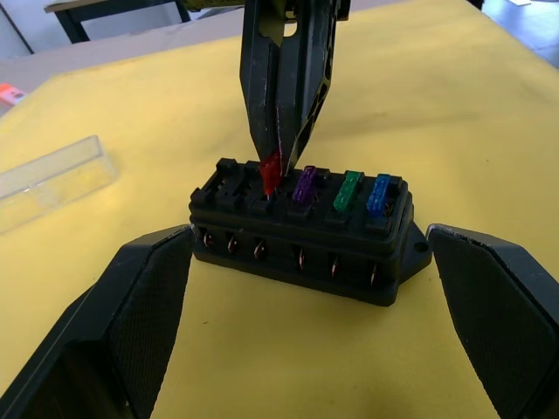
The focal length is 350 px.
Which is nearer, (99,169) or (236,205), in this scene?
(236,205)

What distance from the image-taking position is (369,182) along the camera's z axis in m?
0.145

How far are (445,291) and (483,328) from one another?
2.0 cm

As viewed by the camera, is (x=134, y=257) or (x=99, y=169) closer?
(x=134, y=257)

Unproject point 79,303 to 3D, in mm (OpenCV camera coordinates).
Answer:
(-37, 18, 64)

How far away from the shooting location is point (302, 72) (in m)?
0.128

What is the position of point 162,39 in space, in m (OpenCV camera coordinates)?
(-0.186, -0.270, 0.548)

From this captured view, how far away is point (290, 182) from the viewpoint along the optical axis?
152 millimetres

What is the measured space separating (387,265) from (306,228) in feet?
0.109

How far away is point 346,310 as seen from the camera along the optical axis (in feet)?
0.448

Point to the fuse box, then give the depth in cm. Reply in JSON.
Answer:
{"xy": [301, 234], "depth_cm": 13.7}

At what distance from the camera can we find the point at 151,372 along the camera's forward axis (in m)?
0.071

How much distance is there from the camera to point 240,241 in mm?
158

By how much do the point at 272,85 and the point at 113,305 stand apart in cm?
10.2

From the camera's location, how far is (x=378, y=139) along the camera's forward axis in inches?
8.39

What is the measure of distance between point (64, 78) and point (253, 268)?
0.453 m

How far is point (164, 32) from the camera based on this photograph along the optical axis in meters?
0.581

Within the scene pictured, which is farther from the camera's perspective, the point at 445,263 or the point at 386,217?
the point at 386,217
